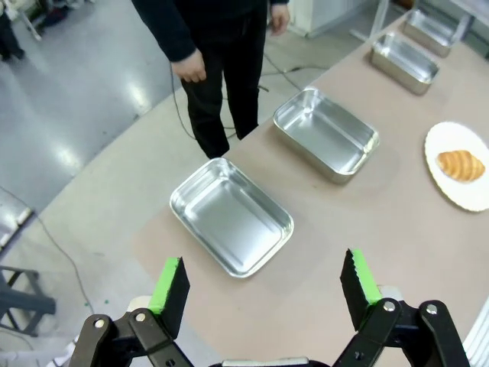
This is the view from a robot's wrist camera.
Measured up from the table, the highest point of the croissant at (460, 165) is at 1.9 inches.
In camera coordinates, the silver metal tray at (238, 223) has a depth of 18.7 inches.
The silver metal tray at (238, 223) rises 1.9 inches from the table.
